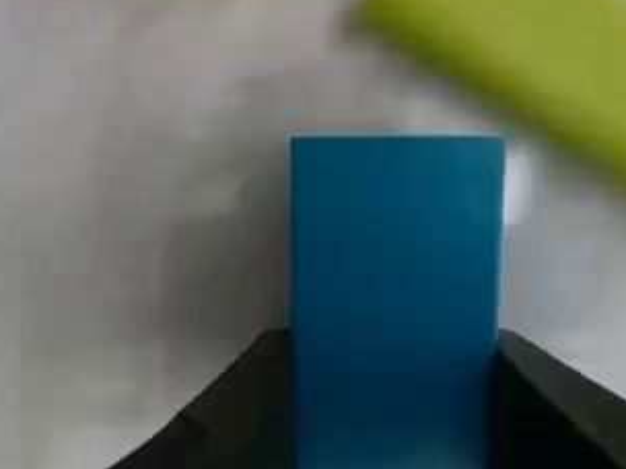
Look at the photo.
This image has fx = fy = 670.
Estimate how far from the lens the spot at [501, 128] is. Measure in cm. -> 11.1 centimetres
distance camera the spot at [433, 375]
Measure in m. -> 0.091 metres
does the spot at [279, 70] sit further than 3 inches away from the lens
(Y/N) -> Y
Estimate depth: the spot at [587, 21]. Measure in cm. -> 9.5 centimetres
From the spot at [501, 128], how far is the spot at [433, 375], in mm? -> 44 millimetres
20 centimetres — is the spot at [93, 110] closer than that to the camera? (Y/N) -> Y
